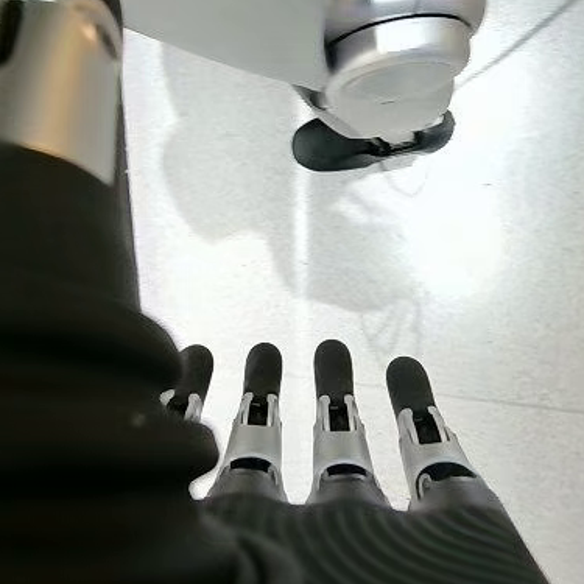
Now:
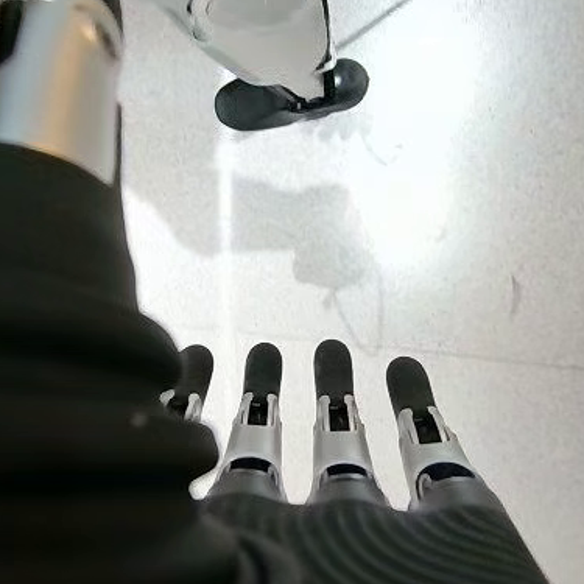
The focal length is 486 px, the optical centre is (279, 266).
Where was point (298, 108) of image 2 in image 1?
[380, 151]
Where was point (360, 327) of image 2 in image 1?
[447, 374]
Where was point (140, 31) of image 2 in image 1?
[217, 80]
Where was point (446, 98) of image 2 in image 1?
[542, 133]
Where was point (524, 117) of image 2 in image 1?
out of view
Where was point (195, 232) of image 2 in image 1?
[269, 277]
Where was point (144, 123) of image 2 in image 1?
[219, 169]
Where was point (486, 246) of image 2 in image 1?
out of view
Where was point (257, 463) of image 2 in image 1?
on the gripper
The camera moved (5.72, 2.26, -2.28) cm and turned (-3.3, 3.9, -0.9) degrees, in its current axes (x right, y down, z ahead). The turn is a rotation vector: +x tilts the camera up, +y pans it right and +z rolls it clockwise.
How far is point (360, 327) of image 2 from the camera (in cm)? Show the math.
Match in image 1: (447, 374)
Lens distortion: small
Corrected for the turn = (447, 374) rotated by (3.3, -3.9, 0.9) degrees = (408, 345)
Disparity in x = 408 - 360 = 48 px
Pixels from centre = 408 - 279 = 129 px
Depth = (focal length * move right - pixels from centre * move ahead) / disparity = (486 * 5.72 - 129 * (-2.28)) / 48 = (2779.92 - (-294.12)) / 48 = 3074.04 / 48 = 64.0 cm
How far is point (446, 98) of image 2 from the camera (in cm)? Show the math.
Match in image 1: (542, 133)
Lens distortion: too large to triangulate
Estimated depth ≈ 56.5 cm
